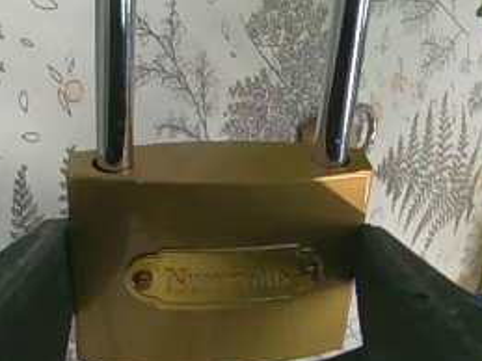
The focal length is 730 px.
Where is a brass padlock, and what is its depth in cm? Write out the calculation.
Position in the image: (209, 248)
Opposite edges: (97, 47), (361, 61)
Span in pixels = √((361 − 97)² + (61 − 47)²) = 264 px
True span ≈ 4.7 cm
Distance from the camera = focal length × true span ÷ span in pixels = 730 × 4.7 ÷ 264 = 13.0 cm
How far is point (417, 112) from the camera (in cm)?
43.3
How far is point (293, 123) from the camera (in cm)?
34.2
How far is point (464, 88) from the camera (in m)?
0.478
